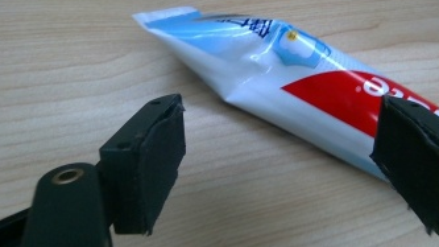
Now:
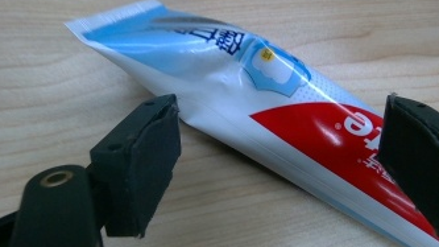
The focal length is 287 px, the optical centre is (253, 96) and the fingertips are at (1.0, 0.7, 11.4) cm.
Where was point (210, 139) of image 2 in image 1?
[247, 116]
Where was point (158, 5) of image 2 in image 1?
[195, 11]
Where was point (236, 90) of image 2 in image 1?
[267, 67]
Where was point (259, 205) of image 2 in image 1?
[293, 172]
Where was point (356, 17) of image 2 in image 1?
[364, 13]
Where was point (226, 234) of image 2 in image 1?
[265, 197]
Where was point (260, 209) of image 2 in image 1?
[295, 175]
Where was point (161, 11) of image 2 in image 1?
[198, 14]
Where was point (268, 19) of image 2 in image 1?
[287, 18]
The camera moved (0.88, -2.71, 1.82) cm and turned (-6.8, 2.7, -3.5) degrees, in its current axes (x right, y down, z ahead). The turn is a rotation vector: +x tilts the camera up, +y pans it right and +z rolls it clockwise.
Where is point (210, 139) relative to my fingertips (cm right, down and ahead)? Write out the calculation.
In image 1: (247, 116)
Lens distortion: small
With the camera's turn undone = (247, 116) rotated by (6.8, -2.7, 3.5) degrees = (233, 81)
Shift in y = 81 − 139 = -58 px
Pixels from centre = 81 − 96 = -15 px
Depth = (focal length × move down − pixels from centre × move ahead) / shift = (287 × (-2.71) − (-15) × 1.82) / (-58) = (-777.77 − (-27.3)) / (-58) = -750.47 / (-58) = 12.9 cm
Right of the camera = (x − centre x) × depth / focal length = (210 − 253) × 12.9 / 287 = -1.9 cm
Down from the camera = (y − centre y) × depth / focal length = (139 − 96) × 12.9 / 287 = 1.9 cm
Offset = (right, down, depth) − fingertips = (-1.9, 1.9, 12.9) − (1.0, 0.7, 11.4) = (-2.9, 1.2, 1.5) cm
Between the fingers? maybe
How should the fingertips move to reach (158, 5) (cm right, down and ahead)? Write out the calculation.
In image 1: (195, 11)
Lens distortion: small
With the camera's turn undone = (195, 11) rotated by (6.8, -2.7, 3.5) degrees = (185, -33)
Shift in y = -33 − 5 = -38 px
Pixels from centre = -33 − 96 = -129 px
Depth = (focal length × move down − pixels from centre × move ahead) / shift = (287 × (-2.71) − (-129) × 1.82) / (-38) = (-777.77 − (-234.78)) / (-38) = -542.99 / (-38) = 14.3 cm
Right of the camera = (x − centre x) × depth / focal length = (158 − 253) × 14.3 / 287 = -4.7 cm
Down from the camera = (y − centre y) × depth / focal length = (5 − 96) × 14.3 / 287 = -4.5 cm
Offset = (right, down, depth) − fingertips = (-4.7, -4.5, 14.3) − (1.0, 0.7, 11.4) = (-5.7, -5.2, 2.9) cm
Between the fingers? no
